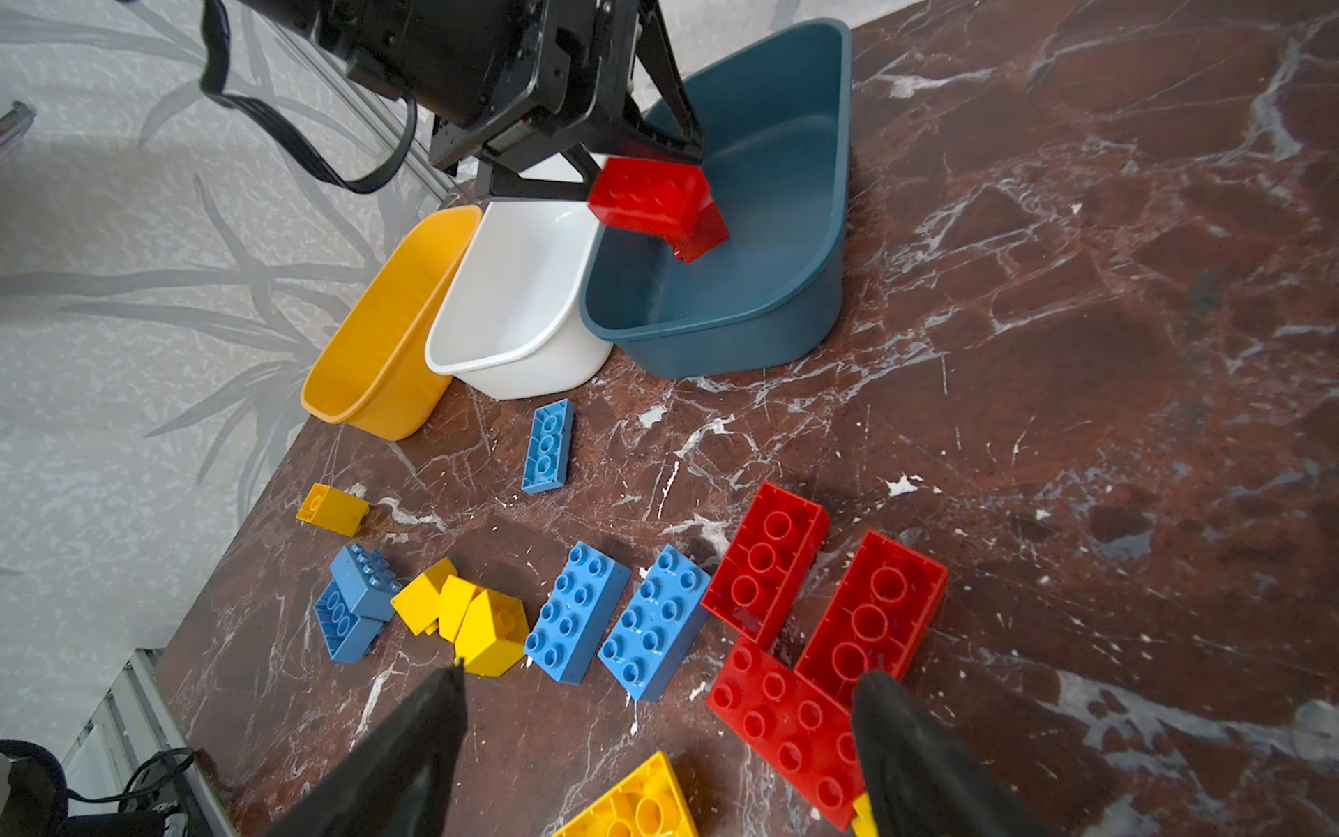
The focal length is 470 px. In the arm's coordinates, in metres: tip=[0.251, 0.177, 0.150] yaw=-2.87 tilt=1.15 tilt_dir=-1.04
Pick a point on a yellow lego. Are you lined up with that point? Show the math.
Yellow lego: at (332, 510)
Where the gripper would land if lowered vertically: (805, 730)
Offset right in the image ≈ -0.381 m
Offset up in the image ≈ 0.169 m
Image right, in the arm's axes = (cos(yaw), sin(yaw)) = (cos(-2.87), sin(-2.87)) = (-0.963, -0.268)
Image up, in the arm's axes = (-sin(yaw), cos(yaw)) = (0.268, -0.963)
Move = offset right × image right + offset up × image up = -0.381 × (-0.963, -0.268) + 0.169 × (0.268, -0.963) = (0.412, -0.061) m
New position = tip + move = (0.251, 0.177) + (0.412, -0.061) = (0.663, 0.116) m
Distance to move = √(0.412² + (-0.061)²) = 0.416 m
Lined up (within 0.02 m)? 0.416 ≥ 0.02, so no
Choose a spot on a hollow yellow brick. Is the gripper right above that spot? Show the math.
Hollow yellow brick: at (490, 640)
Where the gripper would land if lowered vertically: (805, 730)
Offset right in the image ≈ -0.163 m
Offset up in the image ≈ 0.045 m
Image right, in the arm's axes = (cos(yaw), sin(yaw)) = (cos(-2.87), sin(-2.87)) = (-0.963, -0.268)
Image up, in the arm's axes = (-sin(yaw), cos(yaw)) = (0.268, -0.963)
Move = offset right × image right + offset up × image up = -0.163 × (-0.963, -0.268) + 0.045 × (0.268, -0.963) = (0.169, 0.000) m
New position = tip + move = (0.251, 0.177) + (0.169, 0.000) = (0.420, 0.177) m
Distance to move = √(0.169² + 0.000²) = 0.169 m
Lined up (within 0.02 m)? 0.169 ≥ 0.02, so no
